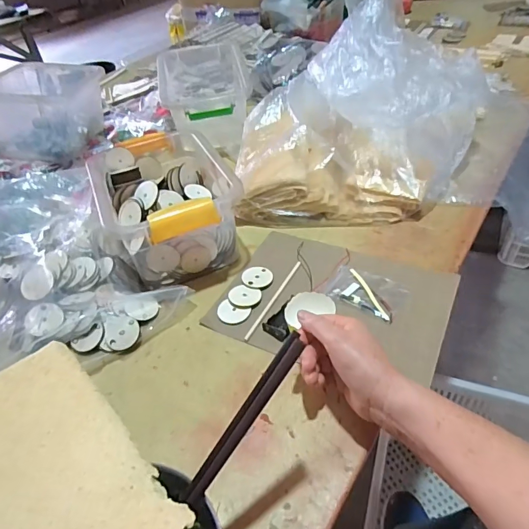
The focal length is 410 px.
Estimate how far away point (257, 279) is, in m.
0.574
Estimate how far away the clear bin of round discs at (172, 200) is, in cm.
62.2
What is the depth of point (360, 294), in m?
0.532
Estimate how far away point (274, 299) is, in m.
0.545
